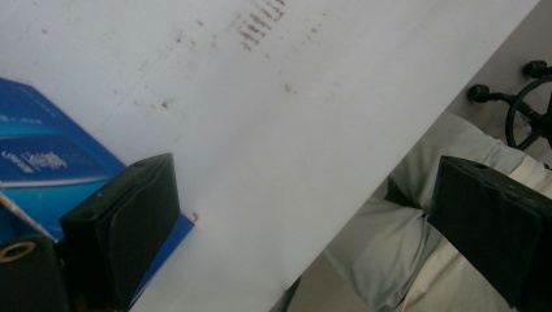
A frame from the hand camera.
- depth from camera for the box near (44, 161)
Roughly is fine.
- The box near (44, 161) sits about 222 mm away.
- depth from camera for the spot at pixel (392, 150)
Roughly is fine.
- The spot at pixel (392, 150) sits about 347 mm away.
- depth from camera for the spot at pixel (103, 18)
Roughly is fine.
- The spot at pixel (103, 18) sits about 319 mm away.
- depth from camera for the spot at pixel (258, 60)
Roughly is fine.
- The spot at pixel (258, 60) sits about 331 mm away.
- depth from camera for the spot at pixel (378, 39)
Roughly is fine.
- The spot at pixel (378, 39) sits about 338 mm away.
